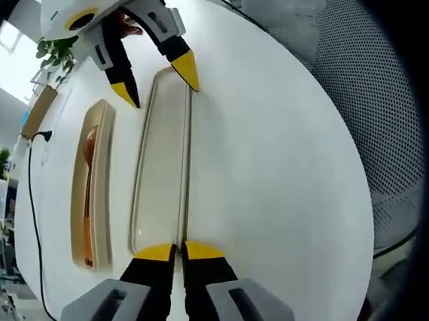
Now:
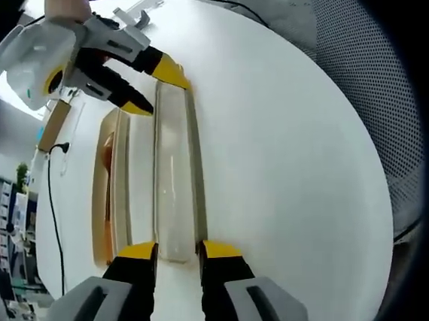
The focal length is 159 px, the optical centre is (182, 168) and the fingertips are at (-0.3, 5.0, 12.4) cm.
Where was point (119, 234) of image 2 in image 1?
[98, 231]
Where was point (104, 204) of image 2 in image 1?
[83, 199]
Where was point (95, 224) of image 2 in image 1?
[73, 218]
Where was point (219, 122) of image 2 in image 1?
[211, 122]
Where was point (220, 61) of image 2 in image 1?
[219, 60]
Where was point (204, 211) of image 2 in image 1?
[187, 211]
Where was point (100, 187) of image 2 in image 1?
[80, 180]
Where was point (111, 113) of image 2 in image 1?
[97, 105]
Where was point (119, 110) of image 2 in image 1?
[105, 101]
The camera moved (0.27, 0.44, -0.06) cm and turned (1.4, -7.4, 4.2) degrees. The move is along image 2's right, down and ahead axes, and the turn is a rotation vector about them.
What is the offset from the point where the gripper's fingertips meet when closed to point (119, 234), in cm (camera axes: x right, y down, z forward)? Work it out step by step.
Match in image 1: (98, 231)
Lens distortion: too large to triangulate
Depth ≈ 15.4 cm
Right of the camera ≈ -7.0 cm
Down from the camera ≈ 7.2 cm
From the fingertips = (right, down, depth) - fingertips = (-7.0, 7.2, 15.4) - (-0.3, 5.0, 12.4) = (-6.7, 2.2, 3.0) cm
Would closing now pinch that exact spot? no
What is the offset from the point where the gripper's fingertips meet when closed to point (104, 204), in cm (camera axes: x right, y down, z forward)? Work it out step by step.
Match in image 1: (83, 199)
Lens distortion: too large to triangulate
Depth ≈ 19.3 cm
Right of the camera ≈ -10.6 cm
Down from the camera ≈ 4.9 cm
From the fingertips = (right, down, depth) - fingertips = (-10.6, 4.9, 19.3) - (-0.3, 5.0, 12.4) = (-10.3, -0.1, 6.9) cm
Would closing now pinch that exact spot? no
